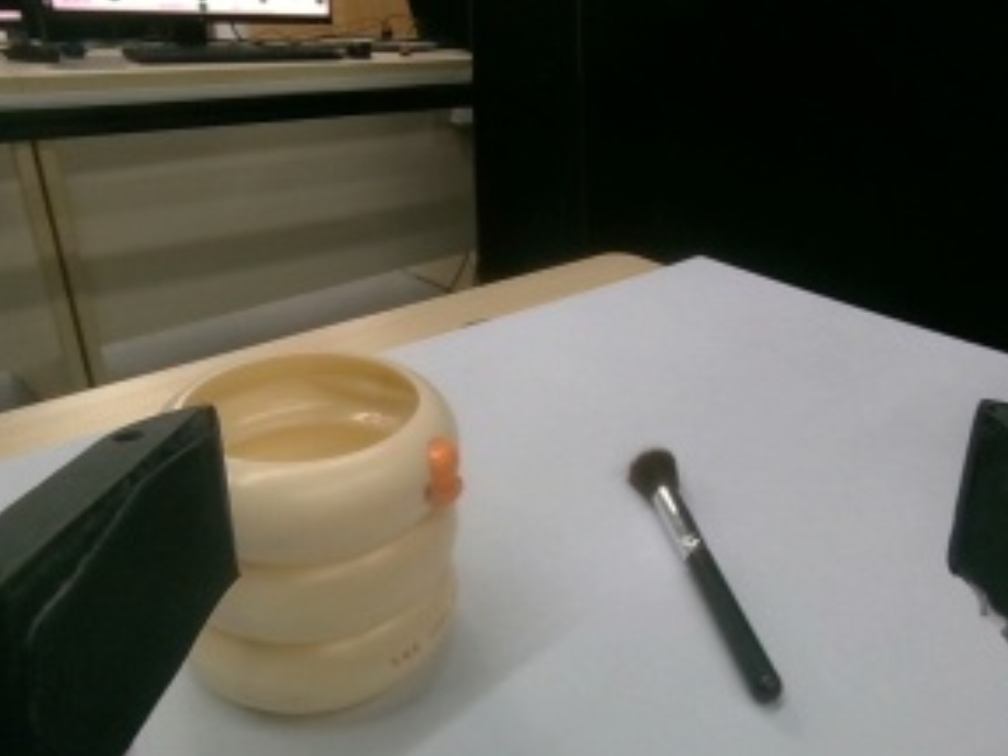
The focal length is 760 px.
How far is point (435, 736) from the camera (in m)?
0.255
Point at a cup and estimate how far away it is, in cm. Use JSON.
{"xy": [313, 523], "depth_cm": 22.1}
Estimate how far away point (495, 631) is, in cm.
29.9
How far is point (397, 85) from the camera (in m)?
1.305
